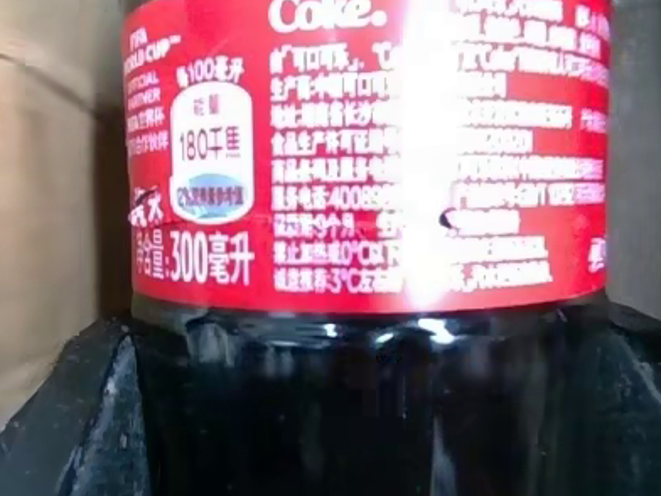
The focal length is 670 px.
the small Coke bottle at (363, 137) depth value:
0.068 metres
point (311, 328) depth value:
0.067 metres
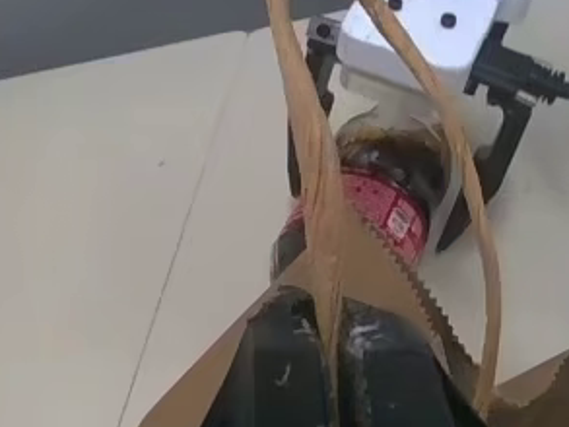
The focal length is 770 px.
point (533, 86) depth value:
0.283 metres
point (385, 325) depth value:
0.079 metres
